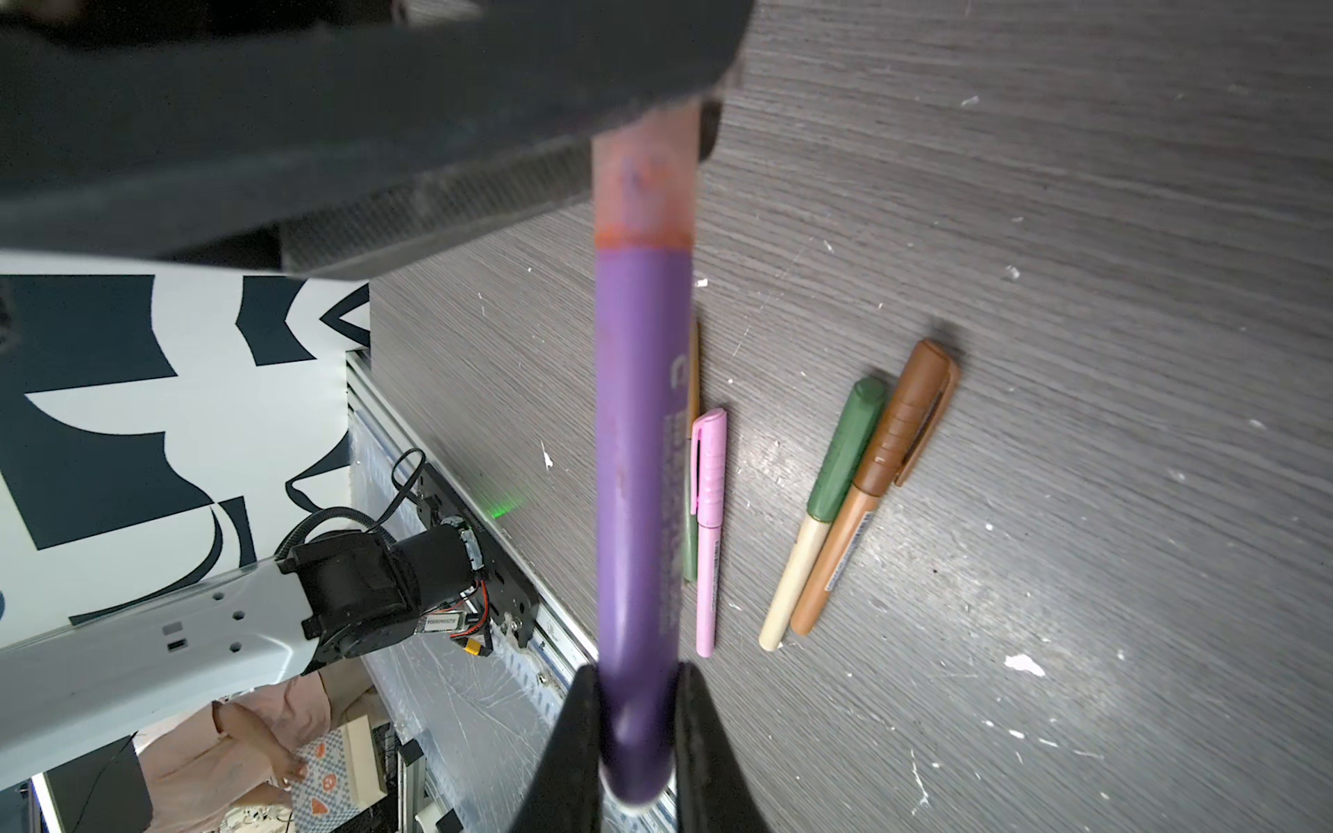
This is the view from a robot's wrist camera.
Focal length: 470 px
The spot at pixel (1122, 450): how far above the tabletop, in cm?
0.0

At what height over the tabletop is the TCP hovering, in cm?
14.2

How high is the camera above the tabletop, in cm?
20.1

